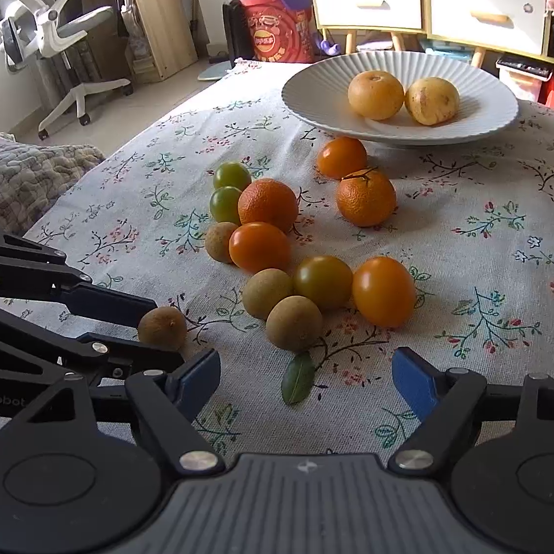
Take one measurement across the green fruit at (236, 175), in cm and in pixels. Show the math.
Real size: about 2.7 cm
Edges: (214, 174), (251, 177)
Apparent size = sqrt((251 - 214)^2 + (177 - 174)^2) = 37 px
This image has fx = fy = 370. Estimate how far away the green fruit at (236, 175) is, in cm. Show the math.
Depth = focal length * real size / apparent size = 370 * 2.7 / 37 = 27.0 cm
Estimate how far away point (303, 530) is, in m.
0.039
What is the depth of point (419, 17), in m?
0.900
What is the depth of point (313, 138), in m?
0.295
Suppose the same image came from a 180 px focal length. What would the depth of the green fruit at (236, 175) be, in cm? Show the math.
Depth = focal length * real size / apparent size = 180 * 2.7 / 37 = 13.1 cm
